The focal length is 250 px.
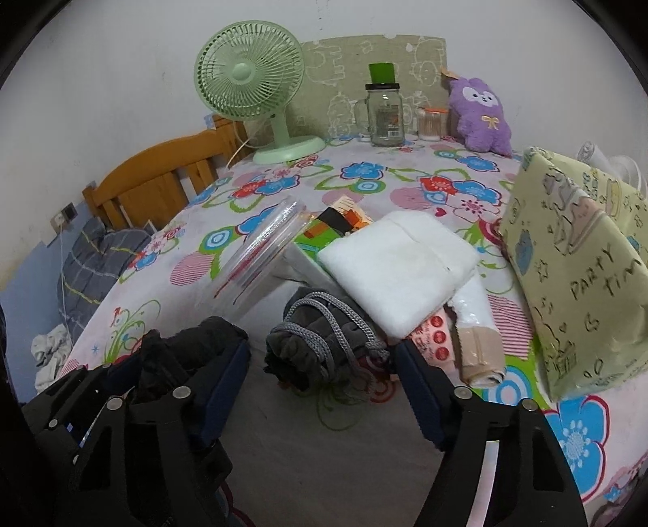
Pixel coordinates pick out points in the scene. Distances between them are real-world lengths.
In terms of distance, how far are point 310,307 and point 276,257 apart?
5.5 cm

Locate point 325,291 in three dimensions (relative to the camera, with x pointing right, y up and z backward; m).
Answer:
(0.002, -0.008, -0.137)

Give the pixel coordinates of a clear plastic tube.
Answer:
(258, 251)

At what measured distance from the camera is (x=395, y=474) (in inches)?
3.52

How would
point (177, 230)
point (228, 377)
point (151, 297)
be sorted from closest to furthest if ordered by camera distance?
point (228, 377) → point (151, 297) → point (177, 230)

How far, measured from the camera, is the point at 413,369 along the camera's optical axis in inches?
3.49

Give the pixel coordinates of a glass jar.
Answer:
[384, 117]

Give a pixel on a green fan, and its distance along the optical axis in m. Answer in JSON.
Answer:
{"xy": [251, 81], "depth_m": 0.324}

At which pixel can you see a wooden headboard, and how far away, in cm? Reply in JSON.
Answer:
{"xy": [162, 183], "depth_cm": 70.4}

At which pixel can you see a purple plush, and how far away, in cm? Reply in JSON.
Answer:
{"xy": [482, 117], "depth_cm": 36.2}

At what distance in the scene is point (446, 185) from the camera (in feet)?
0.96

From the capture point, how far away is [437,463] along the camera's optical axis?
0.290 feet

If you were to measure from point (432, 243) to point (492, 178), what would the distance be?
0.28 metres

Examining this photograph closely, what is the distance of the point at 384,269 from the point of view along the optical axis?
5.21 inches

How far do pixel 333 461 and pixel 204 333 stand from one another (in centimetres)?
10.2

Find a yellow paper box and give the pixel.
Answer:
[574,283]

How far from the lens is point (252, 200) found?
1.139 feet

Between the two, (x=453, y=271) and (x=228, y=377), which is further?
(x=453, y=271)

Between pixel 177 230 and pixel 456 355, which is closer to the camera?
pixel 456 355

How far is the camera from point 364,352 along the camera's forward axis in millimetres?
127

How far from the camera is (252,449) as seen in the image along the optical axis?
0.359 feet

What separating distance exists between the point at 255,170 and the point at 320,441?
49.3cm

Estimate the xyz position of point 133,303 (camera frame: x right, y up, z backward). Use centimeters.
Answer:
(-21.2, -2.8, -22.1)
